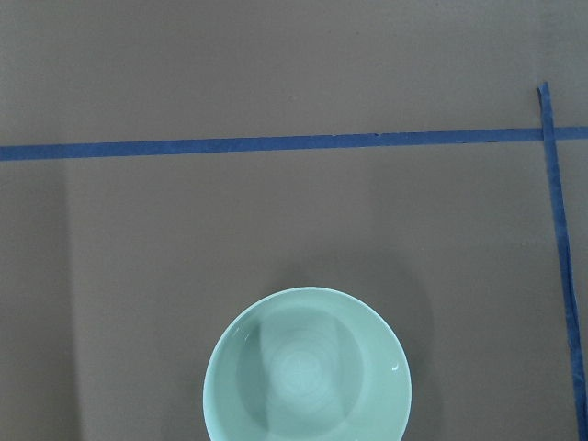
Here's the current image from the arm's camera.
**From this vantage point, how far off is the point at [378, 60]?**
About 0.311 m from the camera.

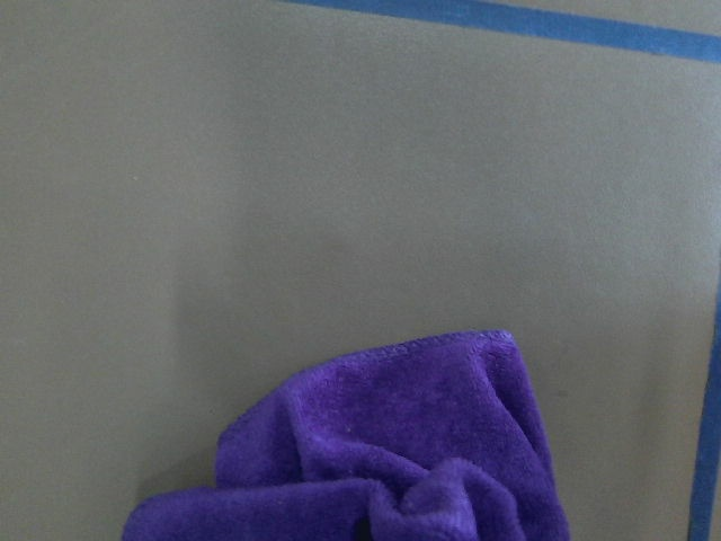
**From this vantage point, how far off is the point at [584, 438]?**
About 0.198 m from the camera.

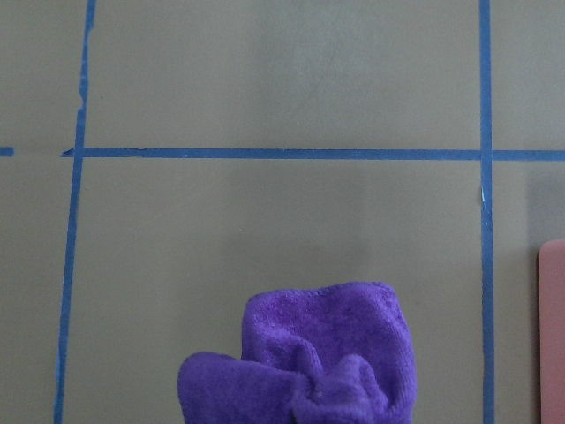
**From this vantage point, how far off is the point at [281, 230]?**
About 0.387 m from the camera.

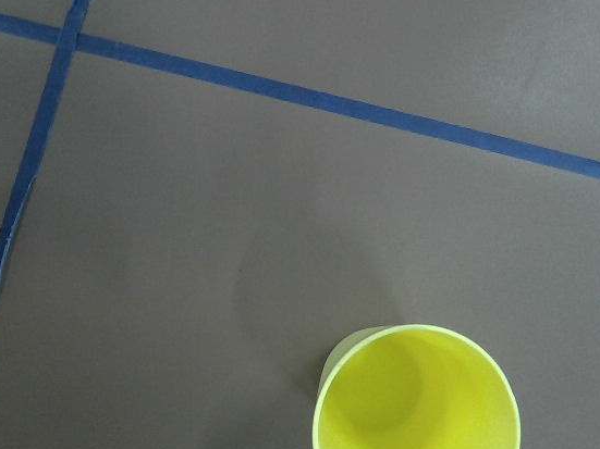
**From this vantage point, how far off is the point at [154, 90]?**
About 0.272 m from the camera.

